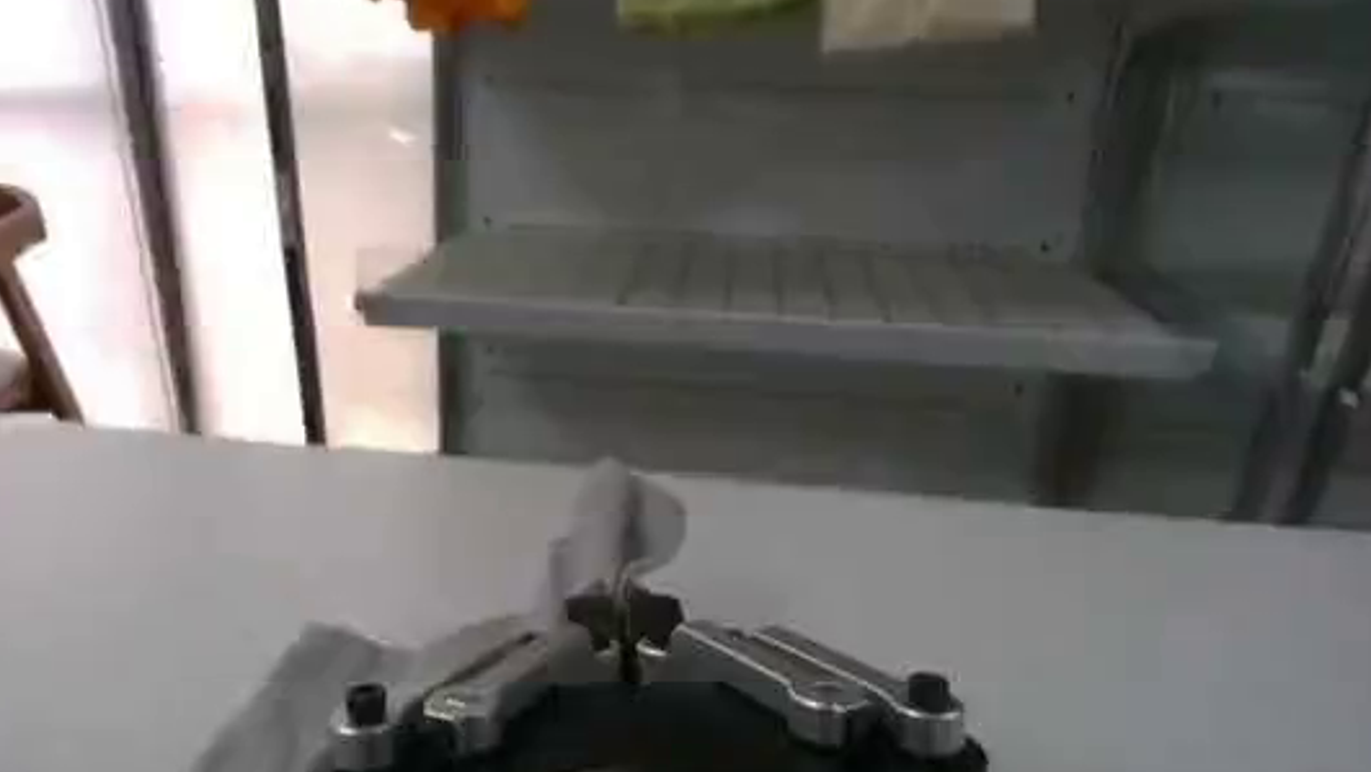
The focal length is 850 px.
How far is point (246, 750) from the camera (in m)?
0.234
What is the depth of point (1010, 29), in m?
0.761
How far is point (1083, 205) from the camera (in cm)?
114.1
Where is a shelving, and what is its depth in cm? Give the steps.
Location: (977, 305)
Endpoints: (405, 271), (1152, 318)
Apparent size = √((1152 - 405)² + (318 - 271)²) = 748 px
Actual size ≈ 85.8 cm
Depth = focal length × actual size / apparent size = 850 × 85.8 / 748 = 97.5 cm
